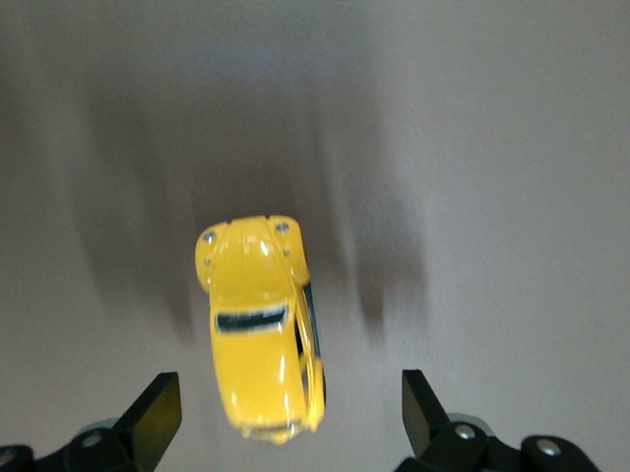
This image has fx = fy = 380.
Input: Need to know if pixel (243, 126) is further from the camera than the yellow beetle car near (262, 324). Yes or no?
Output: Yes
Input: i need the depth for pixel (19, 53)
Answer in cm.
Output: 16.6 cm, roughly.
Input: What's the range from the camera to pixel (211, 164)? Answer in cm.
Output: I'd say 17.3 cm.
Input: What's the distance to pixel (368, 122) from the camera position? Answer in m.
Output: Pixel (368, 122) sits about 0.169 m away.
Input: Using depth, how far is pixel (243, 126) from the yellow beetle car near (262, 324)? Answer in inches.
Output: Around 3.4 in.
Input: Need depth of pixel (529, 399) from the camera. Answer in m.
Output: Approximately 0.189 m.
